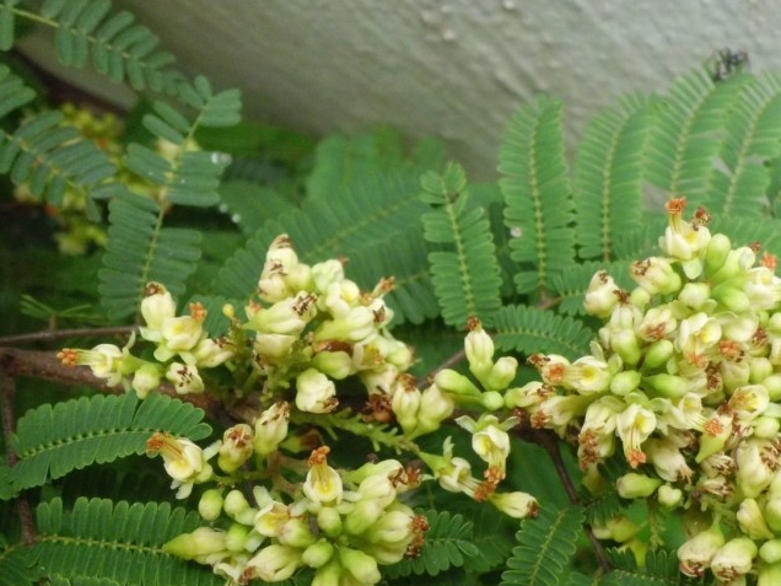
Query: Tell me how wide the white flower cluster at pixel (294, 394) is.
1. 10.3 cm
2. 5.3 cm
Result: 2. 5.3 cm
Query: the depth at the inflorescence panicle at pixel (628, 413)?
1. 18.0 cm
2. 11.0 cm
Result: 1. 18.0 cm
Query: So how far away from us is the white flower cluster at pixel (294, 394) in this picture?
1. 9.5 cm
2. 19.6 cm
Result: 2. 19.6 cm
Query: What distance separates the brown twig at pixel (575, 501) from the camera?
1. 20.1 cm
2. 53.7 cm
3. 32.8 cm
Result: 1. 20.1 cm
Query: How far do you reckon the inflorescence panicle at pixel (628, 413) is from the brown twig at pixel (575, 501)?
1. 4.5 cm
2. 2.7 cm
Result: 2. 2.7 cm
